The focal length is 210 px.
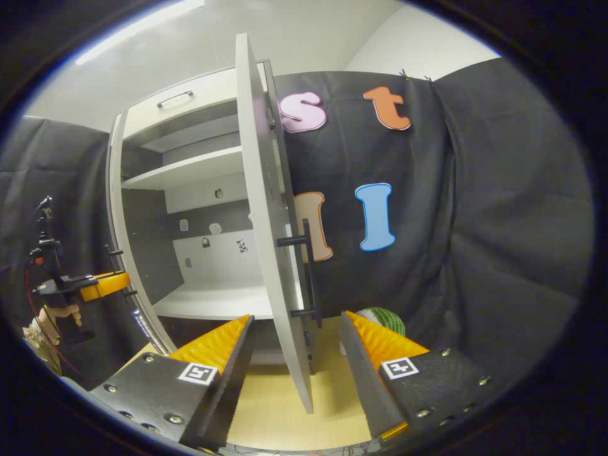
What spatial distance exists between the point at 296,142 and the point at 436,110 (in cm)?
54.5

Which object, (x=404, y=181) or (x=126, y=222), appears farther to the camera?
(x=404, y=181)

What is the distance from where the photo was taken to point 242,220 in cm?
62.5

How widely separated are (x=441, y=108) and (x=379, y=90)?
24.7cm

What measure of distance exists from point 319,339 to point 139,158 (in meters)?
0.935

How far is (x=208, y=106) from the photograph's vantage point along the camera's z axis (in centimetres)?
31.5

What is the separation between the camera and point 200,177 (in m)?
0.532

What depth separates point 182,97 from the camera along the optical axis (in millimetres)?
296

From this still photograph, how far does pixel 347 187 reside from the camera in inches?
24.02

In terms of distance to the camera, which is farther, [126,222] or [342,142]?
[342,142]

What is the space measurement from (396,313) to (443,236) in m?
0.386

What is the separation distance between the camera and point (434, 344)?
0.663 metres

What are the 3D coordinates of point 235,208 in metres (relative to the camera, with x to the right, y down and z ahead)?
(-0.216, -0.071, 0.617)

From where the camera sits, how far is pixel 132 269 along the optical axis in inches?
13.63

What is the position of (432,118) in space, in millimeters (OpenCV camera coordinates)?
(460, -442, 509)

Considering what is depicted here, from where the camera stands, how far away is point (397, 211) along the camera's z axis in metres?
0.604

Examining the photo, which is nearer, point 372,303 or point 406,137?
point 406,137
